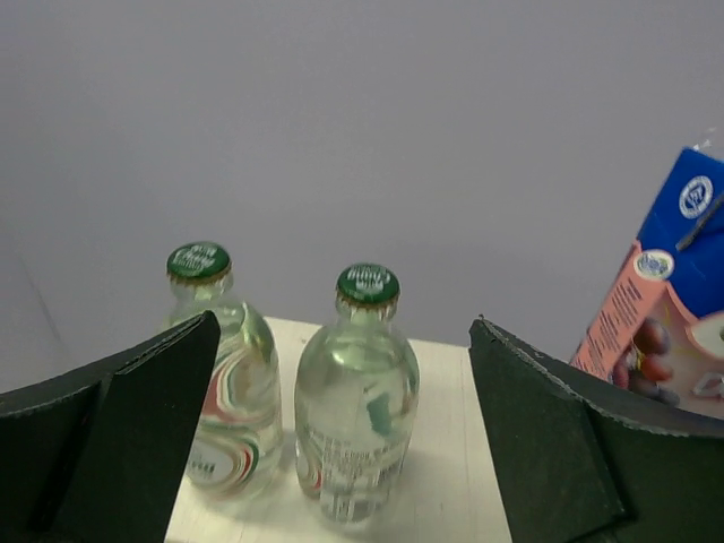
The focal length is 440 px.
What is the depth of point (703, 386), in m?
0.186
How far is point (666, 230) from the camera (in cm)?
19.1
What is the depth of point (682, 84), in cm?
35.3
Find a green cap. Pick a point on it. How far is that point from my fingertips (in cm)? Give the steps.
Where the fingertips would meet: at (342, 327), depth ≈ 14.9 cm
Green cap: at (365, 283), depth ≈ 18.8 cm
Ahead = object depth − fingertip depth = 18.8 − 14.9 = 3.9 cm
Right of the fingertips ≈ 0.8 cm
Down from the fingertips ≈ -1.4 cm
Total distance = √(ahead² + right² + down²) = √(3.9² + 0.8² + (-1.4)²) = 4.2 cm
